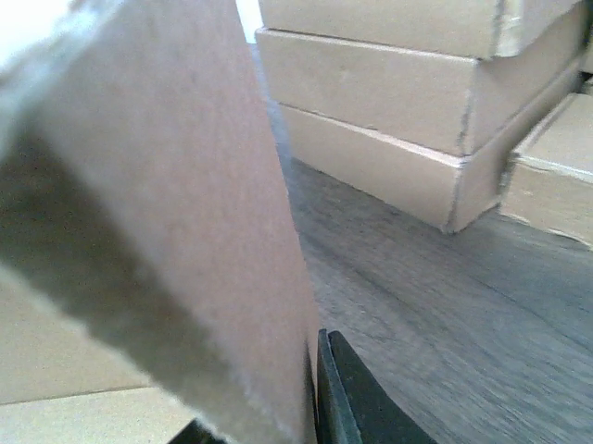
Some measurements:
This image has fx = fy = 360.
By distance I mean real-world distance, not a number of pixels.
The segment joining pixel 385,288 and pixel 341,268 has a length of 3.5 centimeters.
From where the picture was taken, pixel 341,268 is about 26.1 centimeters away.
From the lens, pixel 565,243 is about 23.9 centimeters away.
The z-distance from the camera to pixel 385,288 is 24.2 centimeters.
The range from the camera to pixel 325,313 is 23.7 centimeters.
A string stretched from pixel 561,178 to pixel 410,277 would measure 11.2 centimeters.
